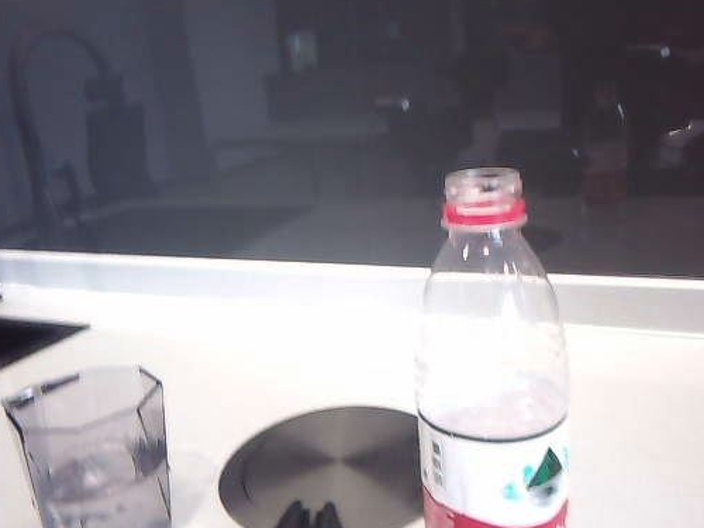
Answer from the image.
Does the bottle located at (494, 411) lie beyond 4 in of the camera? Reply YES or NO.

YES

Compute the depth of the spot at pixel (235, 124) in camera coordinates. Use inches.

About 31.0 in from the camera.

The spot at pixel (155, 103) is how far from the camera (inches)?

32.3 in or so.

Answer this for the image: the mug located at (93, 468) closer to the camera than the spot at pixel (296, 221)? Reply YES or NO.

YES

